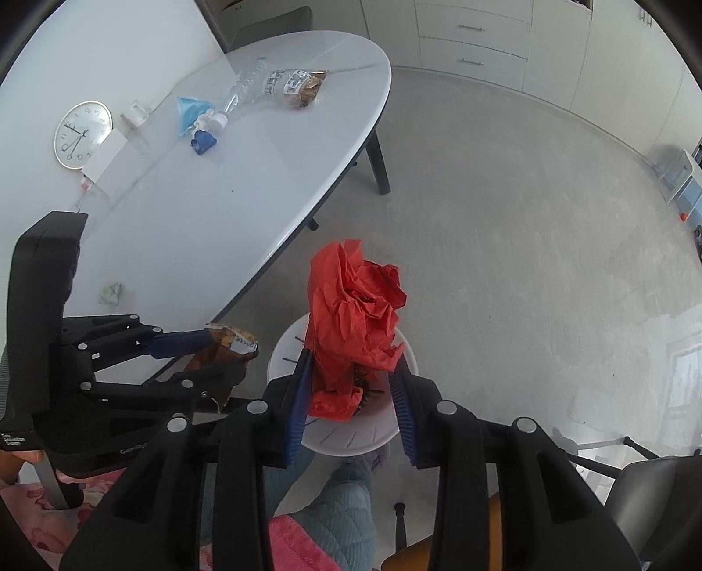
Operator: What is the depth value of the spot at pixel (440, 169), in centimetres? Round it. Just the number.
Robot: 117
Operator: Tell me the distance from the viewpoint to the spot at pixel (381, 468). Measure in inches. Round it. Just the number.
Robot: 31
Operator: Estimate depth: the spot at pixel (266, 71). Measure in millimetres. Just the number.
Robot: 394
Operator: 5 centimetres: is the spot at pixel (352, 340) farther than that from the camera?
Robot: Yes
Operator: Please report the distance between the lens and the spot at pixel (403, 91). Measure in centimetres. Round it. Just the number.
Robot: 148
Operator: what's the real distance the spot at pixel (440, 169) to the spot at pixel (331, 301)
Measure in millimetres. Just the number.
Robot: 1291
